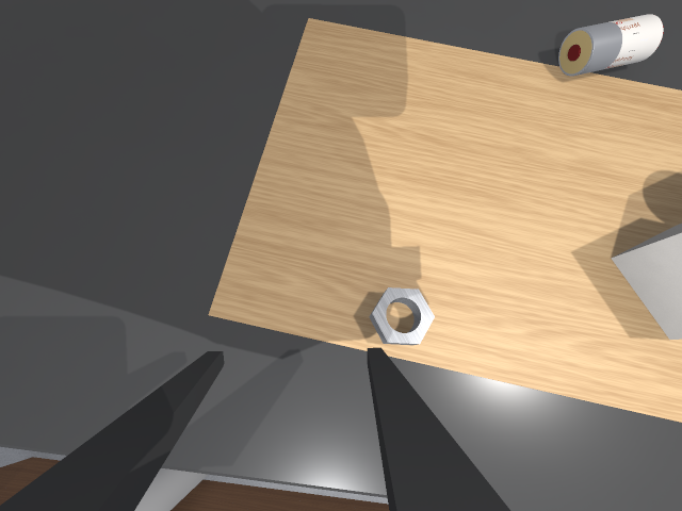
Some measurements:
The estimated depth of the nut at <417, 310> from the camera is 20.1cm.
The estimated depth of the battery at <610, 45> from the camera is 24.8cm.
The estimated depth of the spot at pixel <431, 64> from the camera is 27.4cm.
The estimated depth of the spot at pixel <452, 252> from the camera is 22.6cm.
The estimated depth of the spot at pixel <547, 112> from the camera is 26.4cm.
